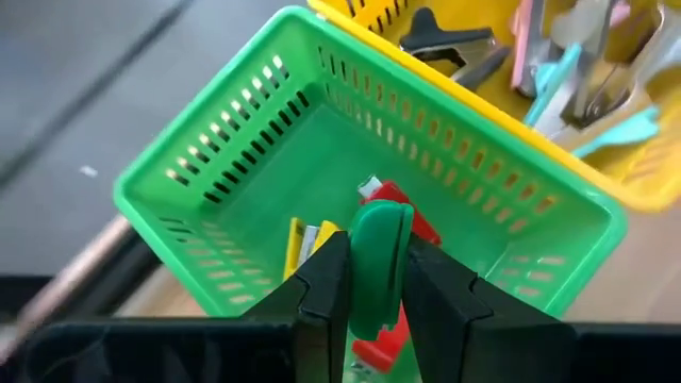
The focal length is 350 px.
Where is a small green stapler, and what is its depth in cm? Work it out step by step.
Position in the image: (380, 267)
Endpoints: (363, 339), (384, 200)
Span in pixels = sqrt((384 - 363)^2 + (339 - 200)^2) = 141 px
True span: about 3.9 cm
Depth = focal length * true span / span in pixels = 350 * 3.9 / 141 = 9.7 cm
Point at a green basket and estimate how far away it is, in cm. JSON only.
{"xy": [213, 202], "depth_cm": 17.6}
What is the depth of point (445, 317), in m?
0.065
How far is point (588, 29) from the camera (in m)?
0.144
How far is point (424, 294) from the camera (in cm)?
7.6
